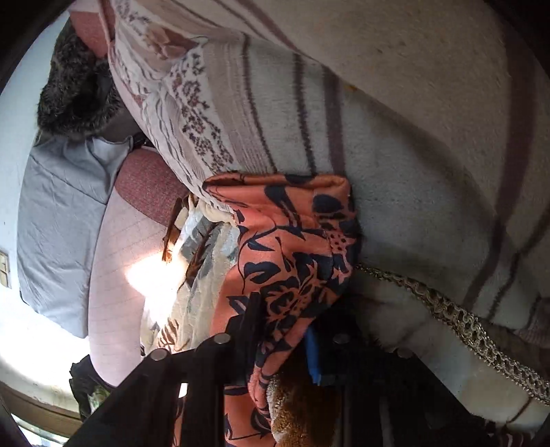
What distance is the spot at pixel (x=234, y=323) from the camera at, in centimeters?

9.1 cm

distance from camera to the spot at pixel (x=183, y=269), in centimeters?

31.9 cm

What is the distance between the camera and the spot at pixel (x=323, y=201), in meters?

0.079 m

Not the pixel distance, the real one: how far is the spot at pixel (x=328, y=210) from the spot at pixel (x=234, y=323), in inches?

2.5 in

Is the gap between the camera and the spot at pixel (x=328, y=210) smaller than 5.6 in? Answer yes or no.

yes

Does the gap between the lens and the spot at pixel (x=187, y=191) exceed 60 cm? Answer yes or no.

no

